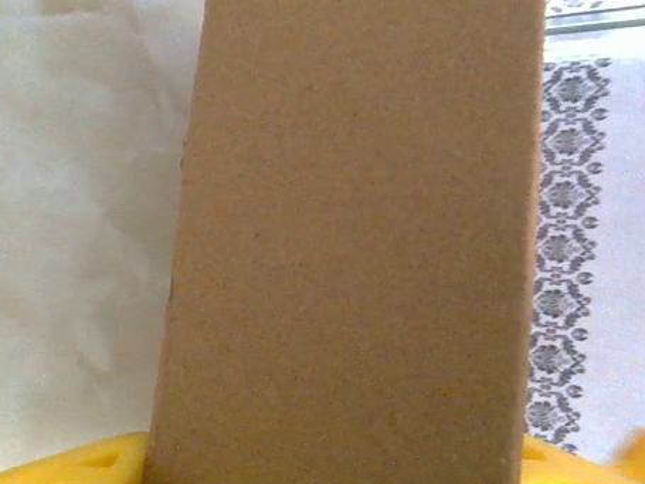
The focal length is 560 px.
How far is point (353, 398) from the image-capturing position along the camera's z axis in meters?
0.066

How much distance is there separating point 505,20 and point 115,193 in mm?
112

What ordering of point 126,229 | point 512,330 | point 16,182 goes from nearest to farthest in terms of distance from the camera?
1. point 512,330
2. point 16,182
3. point 126,229

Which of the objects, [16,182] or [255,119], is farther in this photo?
[16,182]

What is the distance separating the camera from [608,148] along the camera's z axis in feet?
1.990

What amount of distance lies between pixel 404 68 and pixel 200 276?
3.6cm

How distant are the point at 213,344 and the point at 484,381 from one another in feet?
0.106

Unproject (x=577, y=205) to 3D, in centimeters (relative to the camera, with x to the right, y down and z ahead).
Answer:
(27.3, -3.9, 61.0)

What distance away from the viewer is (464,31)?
69 millimetres

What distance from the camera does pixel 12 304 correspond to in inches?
4.83

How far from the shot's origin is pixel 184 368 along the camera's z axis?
0.069 metres

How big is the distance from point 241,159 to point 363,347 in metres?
0.028

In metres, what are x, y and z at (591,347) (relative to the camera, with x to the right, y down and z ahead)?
(0.276, 0.108, 0.579)

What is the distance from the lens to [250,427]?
6.7 centimetres

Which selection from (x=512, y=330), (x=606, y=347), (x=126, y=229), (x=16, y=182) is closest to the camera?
(x=512, y=330)

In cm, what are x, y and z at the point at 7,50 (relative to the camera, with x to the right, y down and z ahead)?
(-6.9, -4.2, 11.8)

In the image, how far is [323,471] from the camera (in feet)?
0.213

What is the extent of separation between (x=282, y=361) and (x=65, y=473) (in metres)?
0.034

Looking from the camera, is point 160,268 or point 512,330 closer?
point 512,330

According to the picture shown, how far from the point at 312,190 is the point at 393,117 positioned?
0.044 feet

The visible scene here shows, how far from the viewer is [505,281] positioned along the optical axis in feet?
0.214

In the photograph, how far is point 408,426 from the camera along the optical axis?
0.064 metres

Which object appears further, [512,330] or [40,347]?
[40,347]
